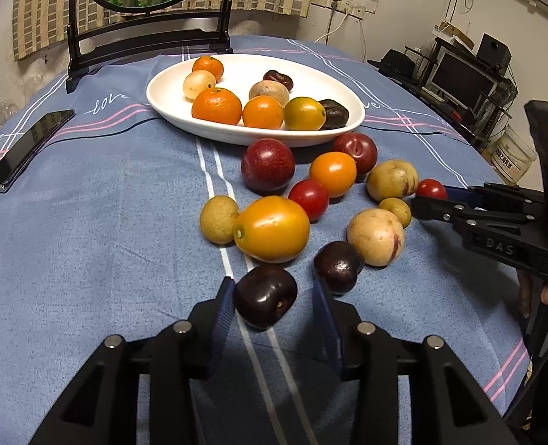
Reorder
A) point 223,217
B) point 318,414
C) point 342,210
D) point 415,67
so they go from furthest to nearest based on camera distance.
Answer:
1. point 415,67
2. point 342,210
3. point 223,217
4. point 318,414

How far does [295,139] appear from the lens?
0.588 ft

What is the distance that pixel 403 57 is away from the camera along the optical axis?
0.926m

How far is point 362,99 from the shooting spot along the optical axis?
0.337m

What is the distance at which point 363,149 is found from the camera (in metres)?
0.182

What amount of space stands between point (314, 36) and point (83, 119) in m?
1.224

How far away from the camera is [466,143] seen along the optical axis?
1.171 feet

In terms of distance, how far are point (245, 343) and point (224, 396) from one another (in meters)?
0.030

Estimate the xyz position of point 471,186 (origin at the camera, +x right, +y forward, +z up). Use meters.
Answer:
(0.180, 0.159, 0.033)

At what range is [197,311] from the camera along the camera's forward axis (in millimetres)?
88

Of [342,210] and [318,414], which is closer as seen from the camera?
[318,414]

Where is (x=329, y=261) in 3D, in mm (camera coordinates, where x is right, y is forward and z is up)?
(29, 122, -21)

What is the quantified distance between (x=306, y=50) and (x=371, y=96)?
0.892 ft

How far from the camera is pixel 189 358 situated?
65mm

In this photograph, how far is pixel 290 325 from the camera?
117 millimetres

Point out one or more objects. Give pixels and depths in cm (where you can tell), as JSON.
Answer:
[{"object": "dark wooden mirror stand", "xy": [149, 39]}, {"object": "black phone", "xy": [28, 149]}, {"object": "monitor", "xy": [463, 79]}, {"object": "white oval plate", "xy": [165, 101]}, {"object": "tomato", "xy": [432, 188], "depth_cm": 16.9}, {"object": "dark plum", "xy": [265, 296], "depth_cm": 10.6}]

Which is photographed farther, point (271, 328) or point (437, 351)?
point (271, 328)

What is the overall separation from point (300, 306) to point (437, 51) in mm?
1781
